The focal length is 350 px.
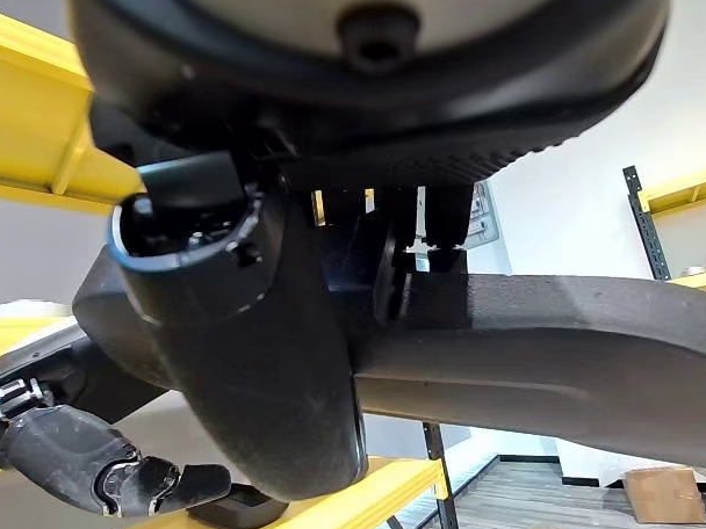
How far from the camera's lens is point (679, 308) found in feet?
0.249

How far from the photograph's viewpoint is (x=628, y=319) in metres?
0.075

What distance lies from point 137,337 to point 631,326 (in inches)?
5.82

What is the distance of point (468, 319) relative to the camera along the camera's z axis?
0.082m

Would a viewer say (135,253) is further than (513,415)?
No

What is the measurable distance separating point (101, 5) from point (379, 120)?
0.038m

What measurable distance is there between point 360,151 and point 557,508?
6.640ft

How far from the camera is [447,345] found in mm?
80

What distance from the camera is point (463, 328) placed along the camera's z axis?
0.080 metres

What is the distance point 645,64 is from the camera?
0.050 metres

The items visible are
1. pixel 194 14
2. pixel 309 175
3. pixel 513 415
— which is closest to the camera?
pixel 194 14

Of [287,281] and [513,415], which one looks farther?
[513,415]

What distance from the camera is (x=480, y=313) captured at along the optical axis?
0.083 m

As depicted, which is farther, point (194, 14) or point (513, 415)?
point (513, 415)

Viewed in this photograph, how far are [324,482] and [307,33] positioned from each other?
0.096 meters

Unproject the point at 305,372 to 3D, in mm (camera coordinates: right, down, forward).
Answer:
(-9, 22, 69)

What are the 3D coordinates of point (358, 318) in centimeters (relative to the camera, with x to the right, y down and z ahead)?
(0.1, 1.3, 8.3)

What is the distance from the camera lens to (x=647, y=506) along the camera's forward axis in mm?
1218

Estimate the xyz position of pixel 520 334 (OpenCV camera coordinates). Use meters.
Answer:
(0.038, 0.016, 0.078)

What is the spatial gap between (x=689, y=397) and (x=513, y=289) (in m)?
0.044

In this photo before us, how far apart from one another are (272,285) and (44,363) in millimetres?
195

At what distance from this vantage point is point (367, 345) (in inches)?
3.23

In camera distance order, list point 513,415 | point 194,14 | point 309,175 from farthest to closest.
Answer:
point 513,415 → point 309,175 → point 194,14
